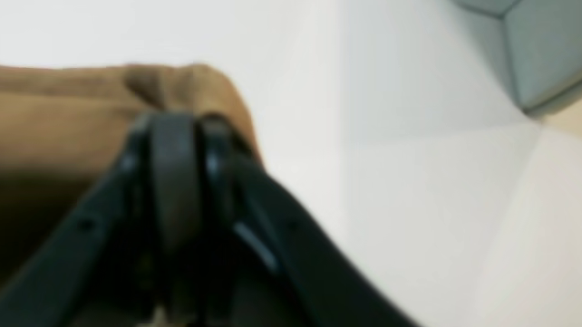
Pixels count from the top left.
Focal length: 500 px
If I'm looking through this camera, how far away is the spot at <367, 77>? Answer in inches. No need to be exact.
Depth: 15 in.

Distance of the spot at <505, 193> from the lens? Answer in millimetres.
Maybe 379 mm.

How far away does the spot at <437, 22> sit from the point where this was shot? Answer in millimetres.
I'd estimate 429 mm.

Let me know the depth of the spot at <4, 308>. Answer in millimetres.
The depth is 60 mm.

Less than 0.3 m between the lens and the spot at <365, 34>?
Nope.

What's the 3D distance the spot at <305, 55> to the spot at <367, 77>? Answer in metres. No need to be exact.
0.05 m or so.

